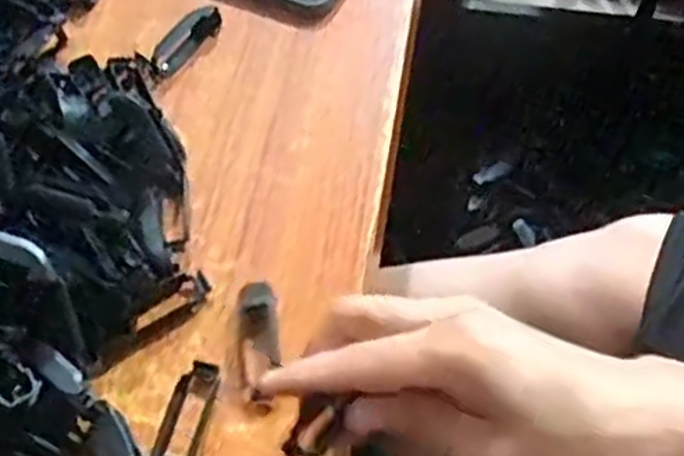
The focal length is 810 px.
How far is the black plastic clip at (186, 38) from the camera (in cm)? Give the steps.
Edges: (153, 70), (218, 8)
Real size ~ 5.2 cm
Apparent size = sqrt((218 - 153)**2 + (70 - 8)**2) = 90 px
Distance from the camera = focal length * real size / apparent size = 810 * 5.2 / 90 = 46.8 cm
